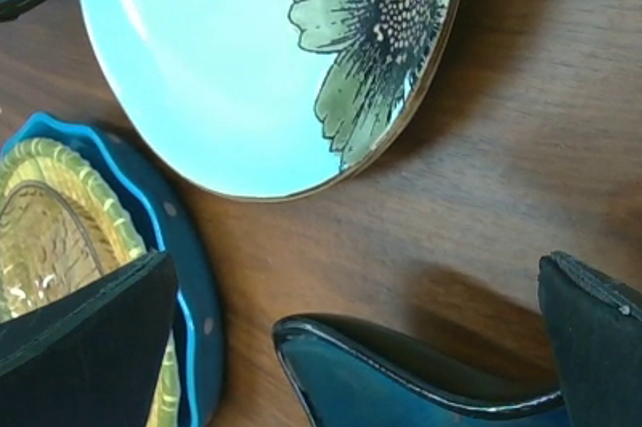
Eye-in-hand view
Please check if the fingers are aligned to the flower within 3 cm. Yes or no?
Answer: yes
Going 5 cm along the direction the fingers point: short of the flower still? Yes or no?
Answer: yes
